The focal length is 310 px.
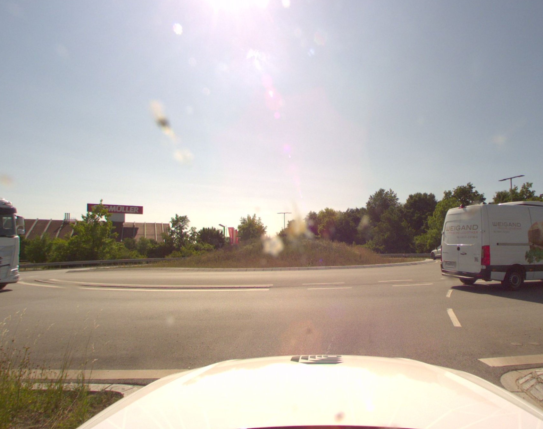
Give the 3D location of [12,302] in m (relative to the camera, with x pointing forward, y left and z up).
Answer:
(9.86, 7.32, -2.52)

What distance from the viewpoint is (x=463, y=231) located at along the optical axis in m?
8.63

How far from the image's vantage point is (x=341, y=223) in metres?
70.6

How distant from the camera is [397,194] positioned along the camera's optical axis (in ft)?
234

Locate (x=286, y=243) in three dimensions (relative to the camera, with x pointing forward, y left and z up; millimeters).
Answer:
(29023, -1565, -2687)

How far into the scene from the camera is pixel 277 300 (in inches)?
314

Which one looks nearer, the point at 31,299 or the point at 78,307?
the point at 78,307

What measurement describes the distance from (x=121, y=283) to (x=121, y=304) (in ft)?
20.1

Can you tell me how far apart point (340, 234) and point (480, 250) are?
61.8 meters

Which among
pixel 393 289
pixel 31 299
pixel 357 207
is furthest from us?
pixel 357 207

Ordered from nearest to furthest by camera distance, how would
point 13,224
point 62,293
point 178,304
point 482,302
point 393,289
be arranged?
point 482,302, point 178,304, point 393,289, point 62,293, point 13,224

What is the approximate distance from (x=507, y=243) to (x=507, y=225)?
1.74ft

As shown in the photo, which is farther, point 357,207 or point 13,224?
point 357,207

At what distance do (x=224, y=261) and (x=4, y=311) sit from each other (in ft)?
63.7

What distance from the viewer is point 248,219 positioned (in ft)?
263

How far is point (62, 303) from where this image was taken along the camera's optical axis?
30.1 ft

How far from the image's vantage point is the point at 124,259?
5193cm

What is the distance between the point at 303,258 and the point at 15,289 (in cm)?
1609

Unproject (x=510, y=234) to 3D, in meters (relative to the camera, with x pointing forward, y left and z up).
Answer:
(8.40, -7.14, -0.55)

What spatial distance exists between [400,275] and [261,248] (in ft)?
55.2

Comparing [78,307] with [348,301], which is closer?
[348,301]

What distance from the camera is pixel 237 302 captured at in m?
8.28

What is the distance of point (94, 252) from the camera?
1895 inches
